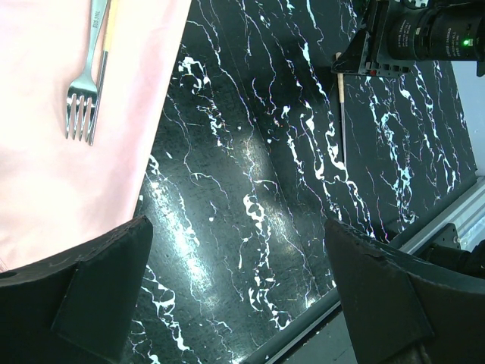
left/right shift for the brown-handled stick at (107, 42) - 149 mm left
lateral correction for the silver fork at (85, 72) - Left
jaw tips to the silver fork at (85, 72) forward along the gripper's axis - 206 mm
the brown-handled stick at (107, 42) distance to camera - 319 mm
